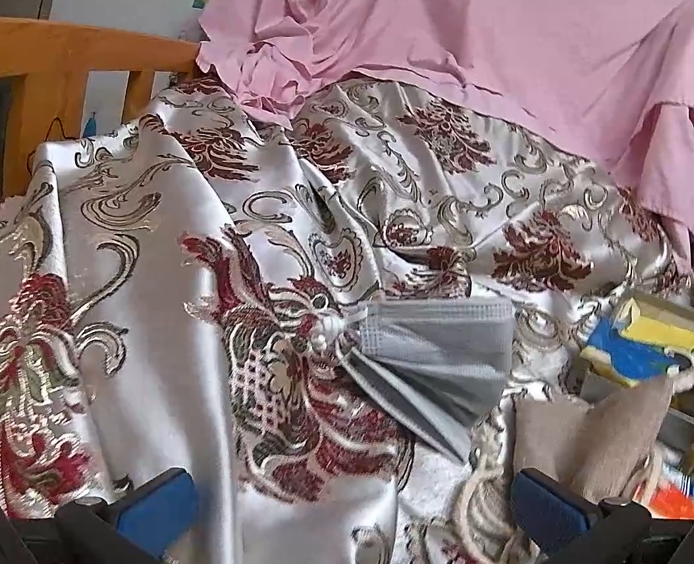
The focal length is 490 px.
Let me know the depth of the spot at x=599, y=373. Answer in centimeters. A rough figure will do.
37 centimeters

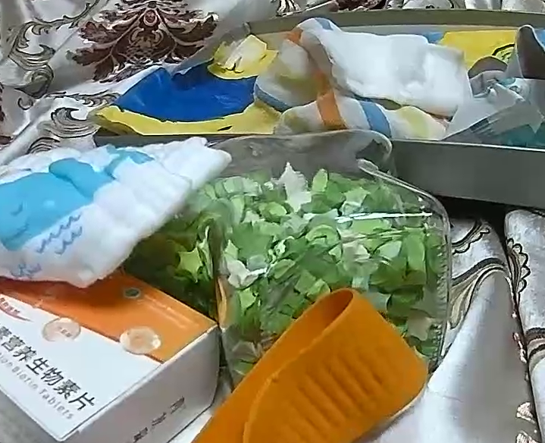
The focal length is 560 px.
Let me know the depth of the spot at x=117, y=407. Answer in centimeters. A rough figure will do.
16 centimeters

